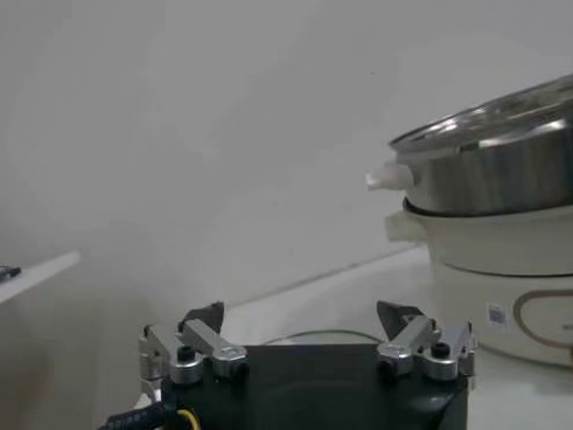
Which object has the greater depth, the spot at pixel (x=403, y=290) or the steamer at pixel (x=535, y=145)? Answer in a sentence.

The spot at pixel (x=403, y=290) is the farther one.

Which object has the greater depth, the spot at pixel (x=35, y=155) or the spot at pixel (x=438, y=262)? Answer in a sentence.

The spot at pixel (x=35, y=155) is the farther one.

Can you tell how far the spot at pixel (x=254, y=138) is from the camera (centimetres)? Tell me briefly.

Roughly 69 centimeters from the viewpoint.

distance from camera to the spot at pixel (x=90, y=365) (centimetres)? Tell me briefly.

About 77 centimeters.

